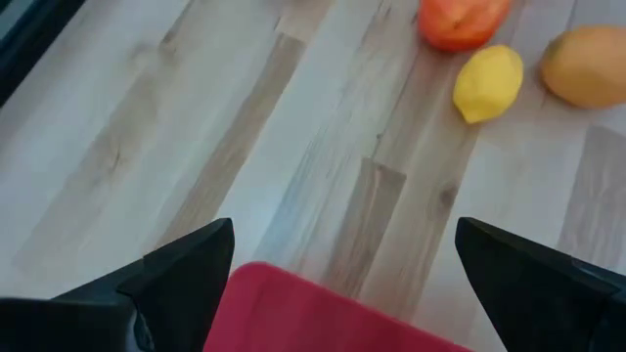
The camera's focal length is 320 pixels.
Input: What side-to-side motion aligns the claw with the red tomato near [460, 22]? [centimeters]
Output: right: 10.6 cm
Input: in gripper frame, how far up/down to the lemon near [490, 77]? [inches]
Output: up: 1.8 in
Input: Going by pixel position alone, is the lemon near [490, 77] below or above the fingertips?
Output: above
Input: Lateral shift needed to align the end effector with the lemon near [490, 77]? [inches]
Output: right: 5.0 in
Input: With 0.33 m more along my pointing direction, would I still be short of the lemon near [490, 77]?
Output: no
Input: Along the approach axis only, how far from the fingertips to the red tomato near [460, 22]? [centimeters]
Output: 18.8 cm
